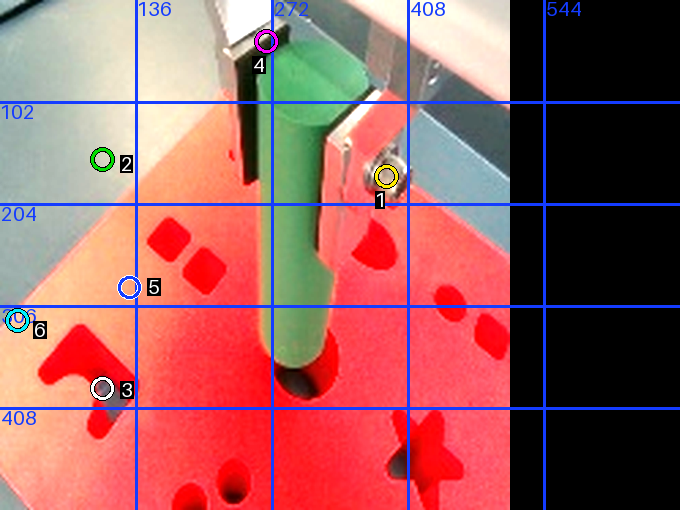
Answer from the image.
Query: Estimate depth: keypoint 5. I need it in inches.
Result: About 8.7 inches
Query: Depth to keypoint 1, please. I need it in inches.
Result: About 4.3 inches
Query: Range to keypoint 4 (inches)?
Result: About 5.2 inches
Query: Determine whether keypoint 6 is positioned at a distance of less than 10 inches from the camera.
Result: Yes
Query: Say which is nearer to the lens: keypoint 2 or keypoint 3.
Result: Keypoint 3
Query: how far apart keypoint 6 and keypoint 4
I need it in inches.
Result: About 6.2 inches
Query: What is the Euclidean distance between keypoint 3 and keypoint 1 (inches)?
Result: About 7.7 inches
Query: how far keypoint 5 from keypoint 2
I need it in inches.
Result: About 5.2 inches
